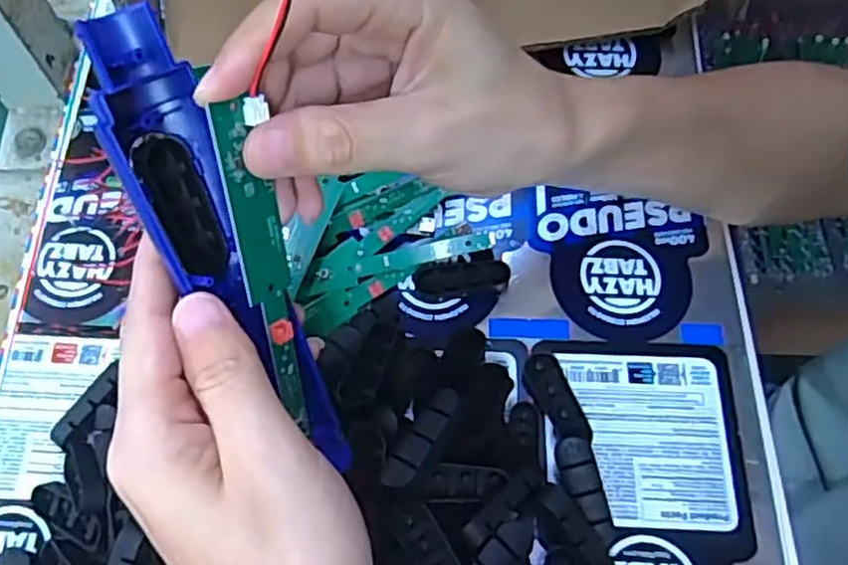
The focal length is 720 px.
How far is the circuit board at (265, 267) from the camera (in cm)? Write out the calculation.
Edges: (236, 98), (309, 436)
True size ≈ 11.7 cm
Size in pixels = sqrt((309 - 236)^2 + (436 - 98)^2) = 346 px
Depth = focal length * true size / size in pixels = 720 * 11.7 / 346 = 24.3 cm
